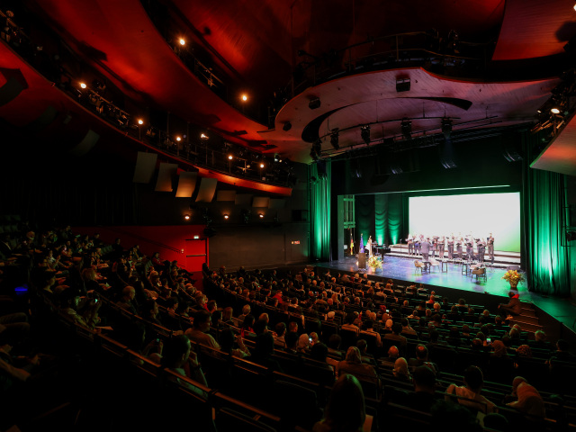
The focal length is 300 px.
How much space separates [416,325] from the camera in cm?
705

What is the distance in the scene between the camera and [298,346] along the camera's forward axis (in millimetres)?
4411

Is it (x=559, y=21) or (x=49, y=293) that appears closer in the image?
(x=49, y=293)

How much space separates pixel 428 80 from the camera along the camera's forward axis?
7.99m

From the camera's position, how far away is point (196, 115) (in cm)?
1419

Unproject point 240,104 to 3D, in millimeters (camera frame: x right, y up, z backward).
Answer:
(-2352, 5554, -15227)

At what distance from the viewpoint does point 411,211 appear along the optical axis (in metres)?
19.6

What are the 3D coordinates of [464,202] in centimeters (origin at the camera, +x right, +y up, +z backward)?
(975, 72, -1647)

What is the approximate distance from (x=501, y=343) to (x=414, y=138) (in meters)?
11.5

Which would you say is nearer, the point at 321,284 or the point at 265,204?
the point at 321,284

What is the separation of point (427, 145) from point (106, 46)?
42.5 feet

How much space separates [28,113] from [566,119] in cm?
1273

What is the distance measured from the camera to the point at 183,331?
13.7ft

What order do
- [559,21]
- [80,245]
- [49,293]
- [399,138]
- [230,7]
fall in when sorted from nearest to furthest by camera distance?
[49,293]
[559,21]
[80,245]
[230,7]
[399,138]

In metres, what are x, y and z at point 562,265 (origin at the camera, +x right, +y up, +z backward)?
(9.49, -1.69, -10.23)

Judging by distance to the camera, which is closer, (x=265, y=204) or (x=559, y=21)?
(x=559, y=21)

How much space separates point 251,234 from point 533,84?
1387 centimetres

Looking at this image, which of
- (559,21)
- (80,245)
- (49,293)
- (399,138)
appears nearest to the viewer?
(49,293)

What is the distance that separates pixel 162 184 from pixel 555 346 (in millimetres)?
13246

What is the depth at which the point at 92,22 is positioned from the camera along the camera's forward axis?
350 inches

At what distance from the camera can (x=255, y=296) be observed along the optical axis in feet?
26.7

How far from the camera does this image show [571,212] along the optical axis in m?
9.78

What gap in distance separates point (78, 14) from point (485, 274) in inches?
651
